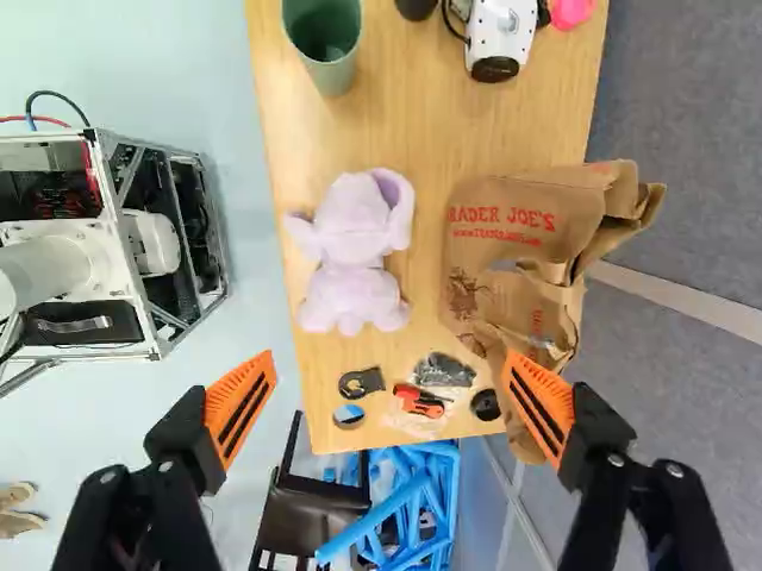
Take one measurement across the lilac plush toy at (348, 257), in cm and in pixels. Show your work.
Actual size ≈ 24.7 cm
Edges: (348, 174), (348, 334)
Size in pixels = 334 - 174 = 160 px
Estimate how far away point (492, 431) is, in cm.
75.5
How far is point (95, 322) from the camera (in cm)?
64.5
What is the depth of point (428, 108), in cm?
46.4
